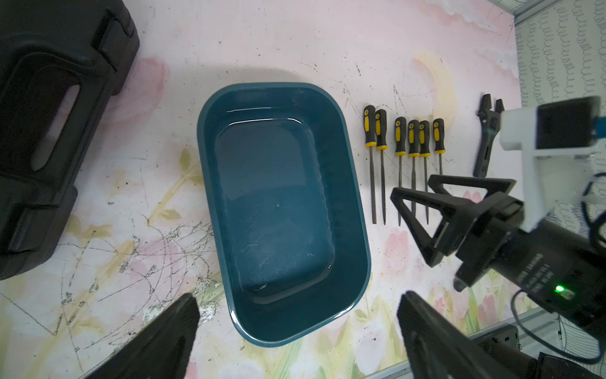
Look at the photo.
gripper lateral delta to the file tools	right: 173 mm
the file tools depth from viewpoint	364 mm
